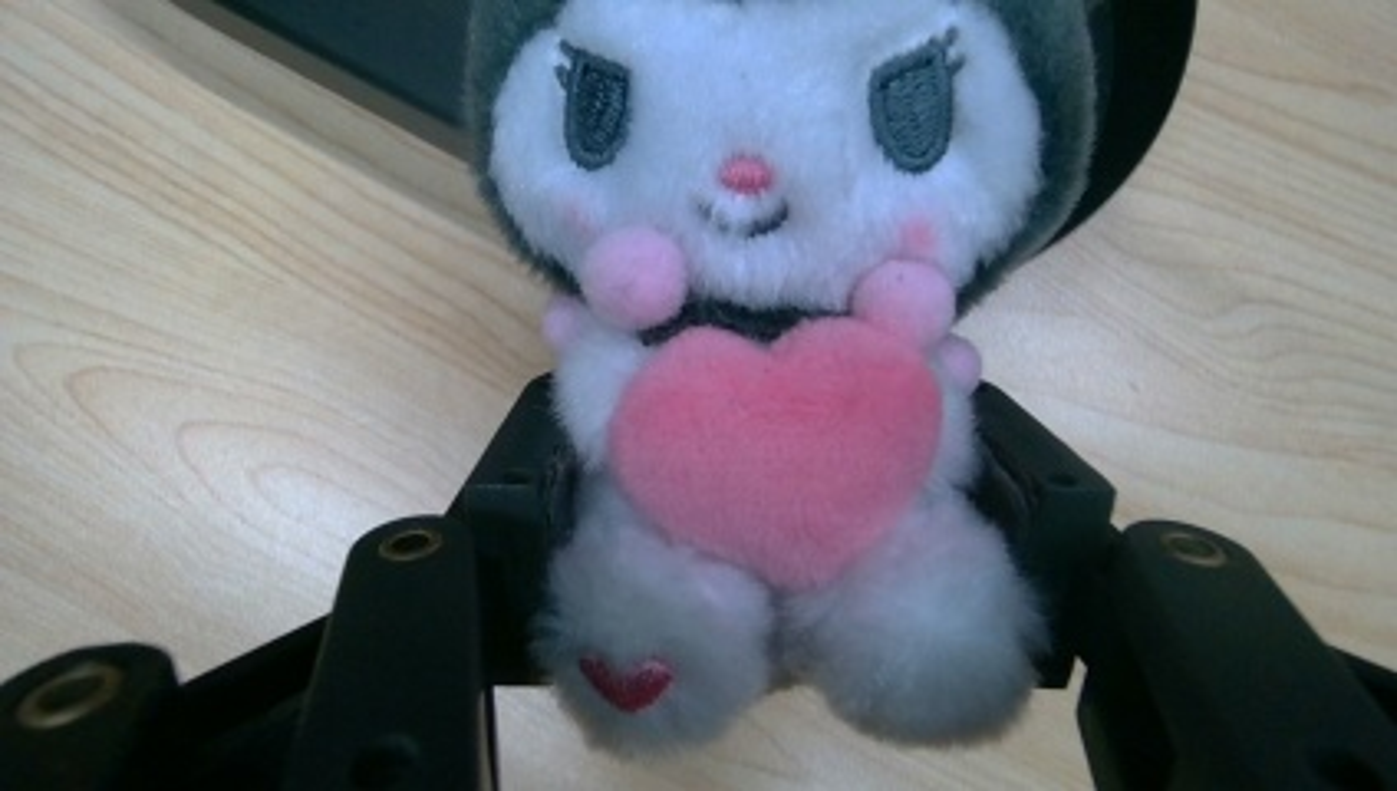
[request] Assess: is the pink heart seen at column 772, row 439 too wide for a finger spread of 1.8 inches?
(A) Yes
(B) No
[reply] B
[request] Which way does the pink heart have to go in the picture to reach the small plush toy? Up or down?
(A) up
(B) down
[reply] A
